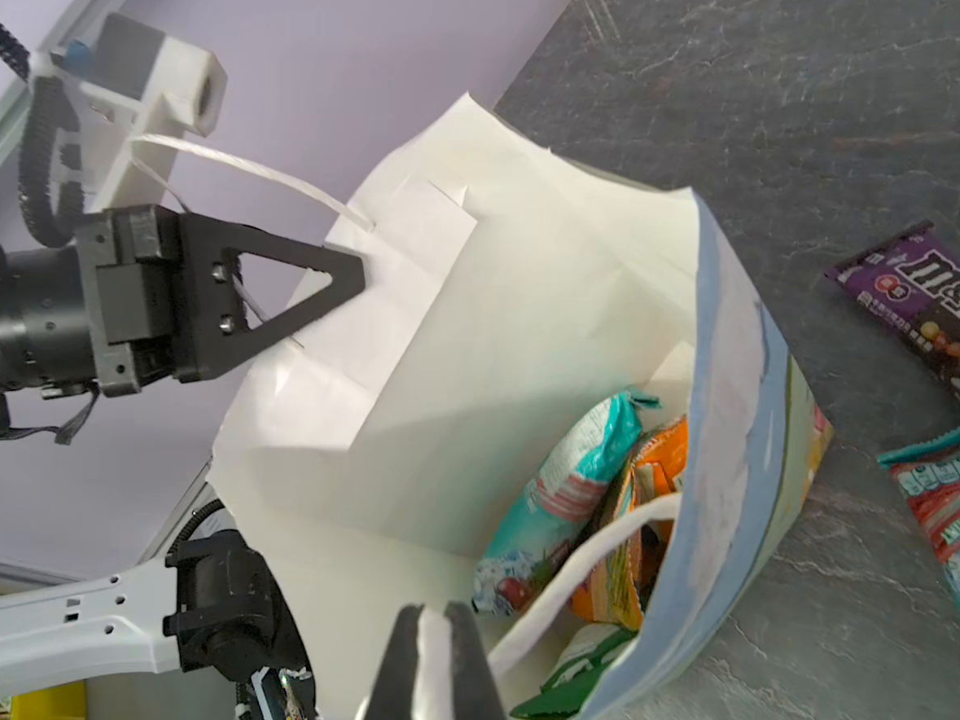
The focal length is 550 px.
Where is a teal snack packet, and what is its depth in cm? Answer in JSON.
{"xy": [559, 499], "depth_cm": 30.1}
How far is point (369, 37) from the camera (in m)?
0.631
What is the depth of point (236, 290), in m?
0.222
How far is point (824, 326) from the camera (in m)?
0.363
